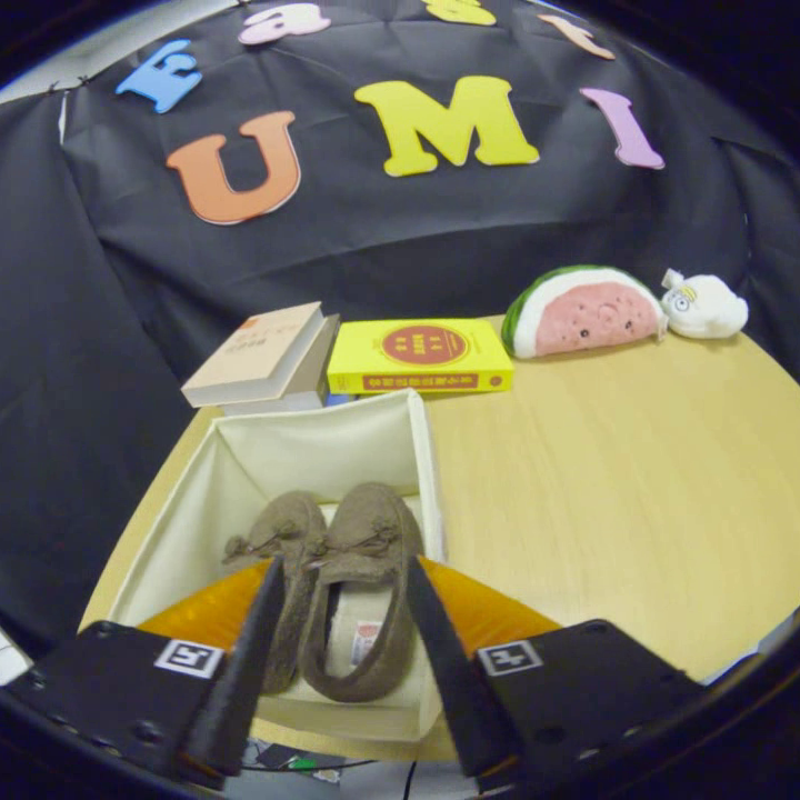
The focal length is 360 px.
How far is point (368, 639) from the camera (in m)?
0.241
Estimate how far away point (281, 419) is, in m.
0.302
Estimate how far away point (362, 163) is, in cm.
61.9
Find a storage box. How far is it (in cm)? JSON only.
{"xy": [331, 448], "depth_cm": 31.3}
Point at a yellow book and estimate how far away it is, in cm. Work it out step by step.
Pixel: (396, 353)
Edge pixels: (330, 357), (505, 354)
Apparent size = √((505 - 330)² + (357 - 354)²) = 175 px
Physical size ≈ 27.3 cm
Distance = focal length · physical size / apparent size = 360 · 27.3 / 175 = 56.2 cm
